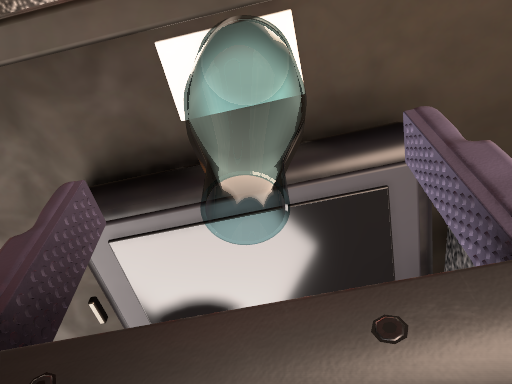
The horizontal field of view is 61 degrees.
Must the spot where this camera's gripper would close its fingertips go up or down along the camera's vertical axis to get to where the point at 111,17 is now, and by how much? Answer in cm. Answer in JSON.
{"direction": "up", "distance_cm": 9.1}

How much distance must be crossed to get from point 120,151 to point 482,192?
0.848 feet

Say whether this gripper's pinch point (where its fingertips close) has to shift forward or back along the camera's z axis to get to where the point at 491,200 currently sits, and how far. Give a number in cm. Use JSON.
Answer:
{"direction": "back", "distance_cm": 5.7}

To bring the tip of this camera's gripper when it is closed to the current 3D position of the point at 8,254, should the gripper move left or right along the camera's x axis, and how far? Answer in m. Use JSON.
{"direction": "left", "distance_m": 0.064}

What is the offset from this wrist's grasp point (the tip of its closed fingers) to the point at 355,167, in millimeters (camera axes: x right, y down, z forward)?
(68, -8, 124)

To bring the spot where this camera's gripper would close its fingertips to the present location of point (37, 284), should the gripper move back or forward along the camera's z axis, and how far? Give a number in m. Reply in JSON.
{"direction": "back", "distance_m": 0.038}

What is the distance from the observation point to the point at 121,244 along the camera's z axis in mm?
294

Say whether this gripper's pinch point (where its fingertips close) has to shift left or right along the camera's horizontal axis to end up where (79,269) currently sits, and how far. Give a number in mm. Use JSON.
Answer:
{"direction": "left", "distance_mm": 51}

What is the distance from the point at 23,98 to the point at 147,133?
0.082 m

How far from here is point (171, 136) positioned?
11.91 inches

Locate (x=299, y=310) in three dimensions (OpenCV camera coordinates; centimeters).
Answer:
(0.6, 1.8, 6.4)

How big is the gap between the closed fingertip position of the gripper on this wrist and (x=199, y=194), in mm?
138

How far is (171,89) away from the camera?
283 mm

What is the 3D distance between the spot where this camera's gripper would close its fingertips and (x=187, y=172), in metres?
0.146

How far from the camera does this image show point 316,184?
0.276 meters

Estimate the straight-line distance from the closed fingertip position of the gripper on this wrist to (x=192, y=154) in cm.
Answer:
16.4

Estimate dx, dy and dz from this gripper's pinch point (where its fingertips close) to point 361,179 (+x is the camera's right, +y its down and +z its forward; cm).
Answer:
(7.1, 0.0, 12.2)

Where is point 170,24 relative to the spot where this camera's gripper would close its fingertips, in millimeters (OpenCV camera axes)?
(-45, -89, 97)

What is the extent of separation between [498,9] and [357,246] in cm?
17.1

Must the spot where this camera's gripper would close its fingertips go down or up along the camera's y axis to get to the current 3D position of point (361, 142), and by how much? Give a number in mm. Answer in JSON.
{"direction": "up", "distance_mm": 24}
